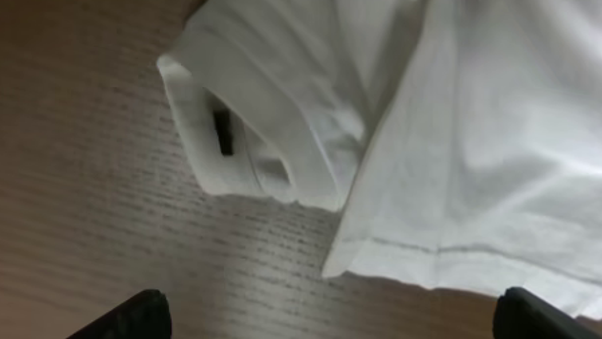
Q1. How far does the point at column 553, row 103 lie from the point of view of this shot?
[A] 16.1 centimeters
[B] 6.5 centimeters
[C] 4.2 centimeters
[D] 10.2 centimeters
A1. [A]

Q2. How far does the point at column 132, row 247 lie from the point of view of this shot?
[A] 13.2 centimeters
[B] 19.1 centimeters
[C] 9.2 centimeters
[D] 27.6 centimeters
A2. [B]

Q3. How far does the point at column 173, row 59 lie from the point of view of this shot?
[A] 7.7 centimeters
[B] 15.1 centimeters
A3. [B]

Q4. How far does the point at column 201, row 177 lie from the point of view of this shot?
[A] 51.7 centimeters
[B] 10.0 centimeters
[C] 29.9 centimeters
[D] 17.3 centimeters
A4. [D]

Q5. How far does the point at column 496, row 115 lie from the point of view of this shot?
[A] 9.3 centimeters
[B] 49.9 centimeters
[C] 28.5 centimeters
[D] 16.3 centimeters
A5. [D]

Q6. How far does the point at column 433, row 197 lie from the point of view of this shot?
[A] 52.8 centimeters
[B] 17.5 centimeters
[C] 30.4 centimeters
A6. [B]

